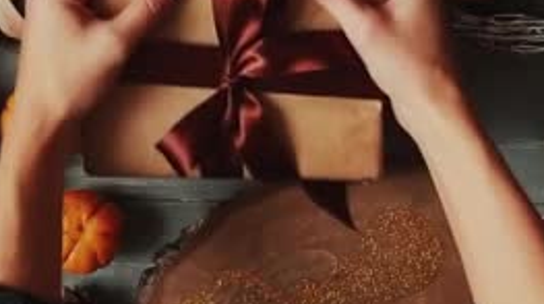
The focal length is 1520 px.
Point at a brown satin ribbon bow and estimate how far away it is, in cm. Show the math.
Location: (247, 81)
Edges: (160, 149), (340, 32)
Size in pixels = sqrt((340 - 160)^2 + (149 - 32)^2) = 215 px
Physical size: about 13.9 cm
Depth = focal length * physical size / size in pixels = 1520 * 13.9 / 215 = 98.3 cm
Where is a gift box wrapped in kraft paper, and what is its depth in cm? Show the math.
Location: (240, 94)
Edges: (108, 94), (381, 98)
Size in pixels = sqrt((381 - 108)^2 + (98 - 94)^2) = 273 px
Physical size: about 17.7 cm
Depth = focal length * physical size / size in pixels = 1520 * 17.7 / 273 = 98.5 cm
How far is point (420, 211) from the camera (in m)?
1.097
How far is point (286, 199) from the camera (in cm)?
109.8
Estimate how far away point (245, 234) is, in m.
1.096
